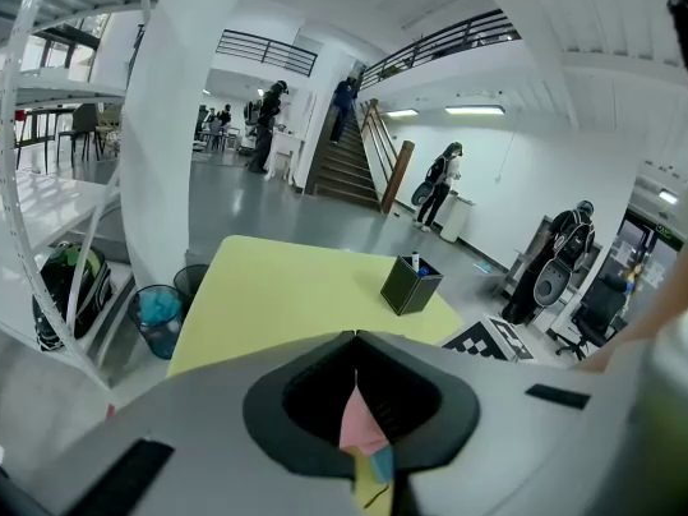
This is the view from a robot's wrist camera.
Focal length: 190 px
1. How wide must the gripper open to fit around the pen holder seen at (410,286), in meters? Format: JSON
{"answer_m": 0.11}
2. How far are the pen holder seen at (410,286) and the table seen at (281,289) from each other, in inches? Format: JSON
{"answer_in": 11}
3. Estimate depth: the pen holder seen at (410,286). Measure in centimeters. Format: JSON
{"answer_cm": 41}
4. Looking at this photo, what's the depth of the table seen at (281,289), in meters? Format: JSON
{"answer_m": 0.38}
